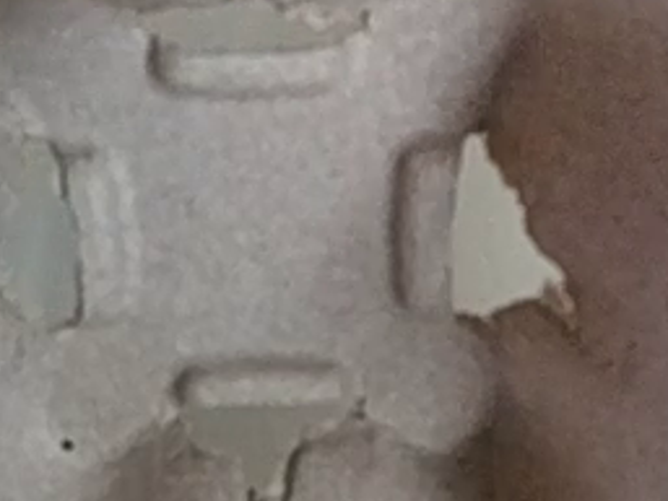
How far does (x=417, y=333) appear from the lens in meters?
0.097

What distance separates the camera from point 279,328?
0.097 m

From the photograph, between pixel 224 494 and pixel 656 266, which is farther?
pixel 224 494

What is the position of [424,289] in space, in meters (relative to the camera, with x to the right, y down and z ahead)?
(0.010, 0.004, 0.096)

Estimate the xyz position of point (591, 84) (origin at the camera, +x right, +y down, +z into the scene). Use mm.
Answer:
(23, -15, 76)

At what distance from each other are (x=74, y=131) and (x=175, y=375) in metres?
0.030

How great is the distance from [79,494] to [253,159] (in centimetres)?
4.3

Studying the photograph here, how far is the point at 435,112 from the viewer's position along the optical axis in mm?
90

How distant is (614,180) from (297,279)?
37mm

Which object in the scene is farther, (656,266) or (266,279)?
(266,279)

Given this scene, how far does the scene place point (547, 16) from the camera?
7.8 cm

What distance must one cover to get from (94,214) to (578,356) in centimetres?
5.2

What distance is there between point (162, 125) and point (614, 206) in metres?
0.045

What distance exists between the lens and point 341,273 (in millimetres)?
96

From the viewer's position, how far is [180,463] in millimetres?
96

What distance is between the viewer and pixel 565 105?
0.079 meters

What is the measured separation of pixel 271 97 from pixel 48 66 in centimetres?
2.3

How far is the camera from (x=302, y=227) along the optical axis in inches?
3.70

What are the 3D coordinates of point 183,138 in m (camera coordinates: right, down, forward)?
(-0.015, -0.012, 0.090)

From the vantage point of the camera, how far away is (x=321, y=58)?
8.7 centimetres
